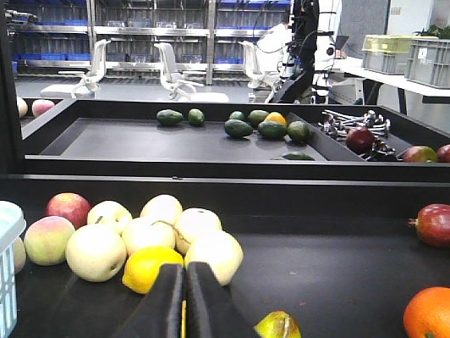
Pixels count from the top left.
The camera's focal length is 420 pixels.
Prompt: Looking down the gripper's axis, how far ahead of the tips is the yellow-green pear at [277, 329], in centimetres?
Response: Roughly 23.1 cm.

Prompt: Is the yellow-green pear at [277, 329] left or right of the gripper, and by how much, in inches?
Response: 3.7 in right.

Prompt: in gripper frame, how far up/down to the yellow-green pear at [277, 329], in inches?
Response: 8.0 in down.

